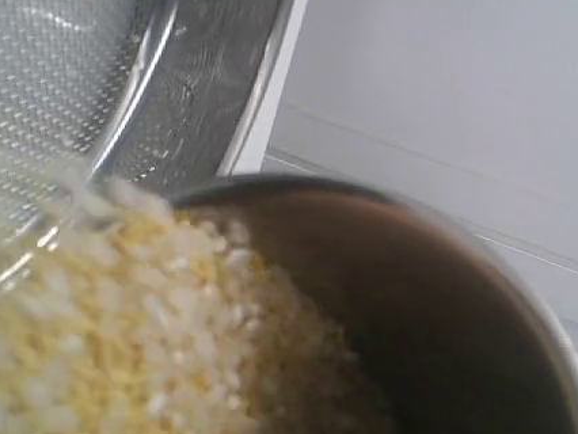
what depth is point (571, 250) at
77.6 cm
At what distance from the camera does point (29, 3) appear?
18.4 cm
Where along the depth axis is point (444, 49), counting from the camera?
79.4 cm
